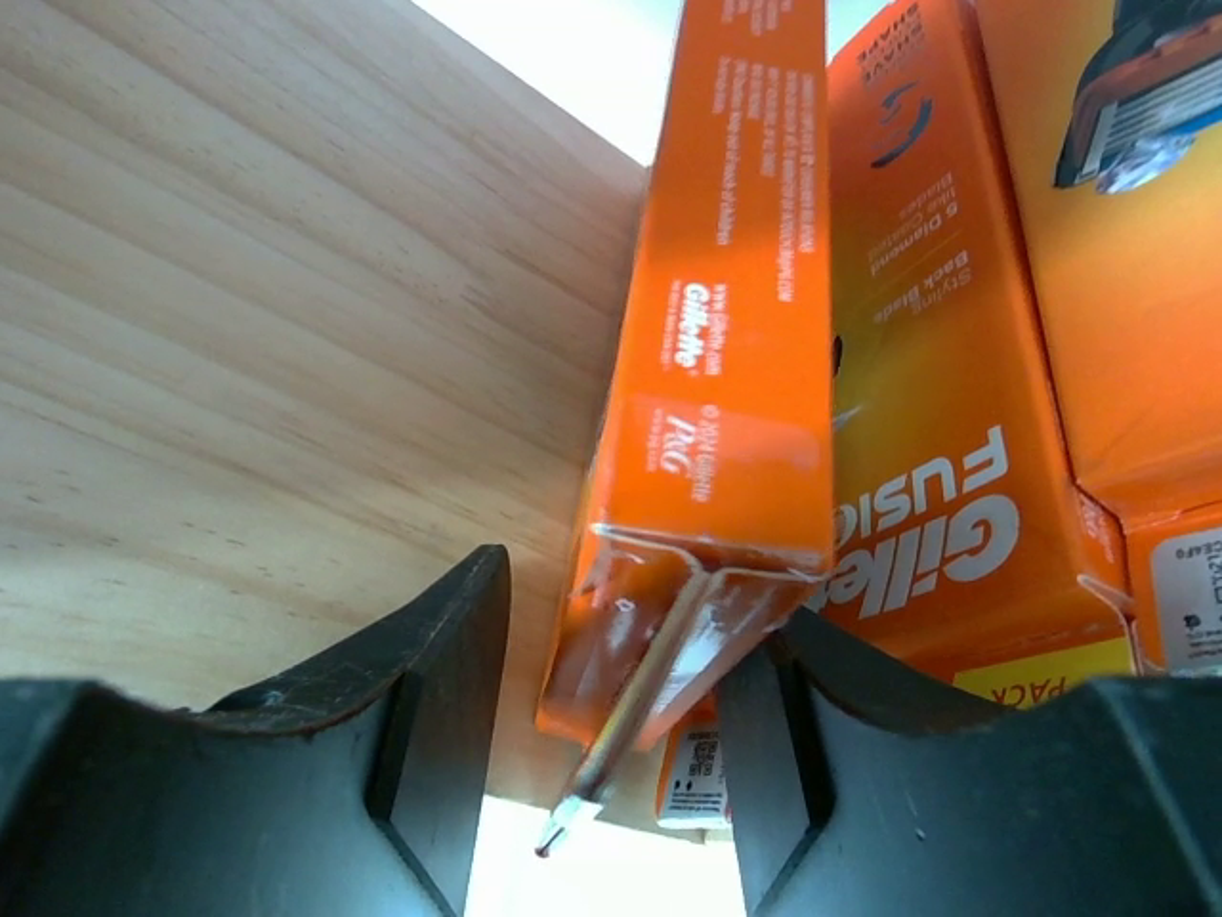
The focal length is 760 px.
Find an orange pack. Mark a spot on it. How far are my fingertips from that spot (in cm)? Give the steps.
Where the fingertips would meet: at (592, 551), depth ≈ 14.9 cm
Orange pack: at (707, 507), depth ≈ 7.0 cm
Ahead = object depth - fingertip depth = 7.0 - 14.9 = -7.9 cm
Right of the fingertips ≈ 1.2 cm
Down from the fingertips ≈ -1.4 cm
Total distance = √(ahead² + right² + down²) = √((-7.9)² + 1.2² + (-1.4)²) = 8.1 cm
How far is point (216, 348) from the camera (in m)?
0.147
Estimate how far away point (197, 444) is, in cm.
13.8
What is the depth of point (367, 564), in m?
0.148
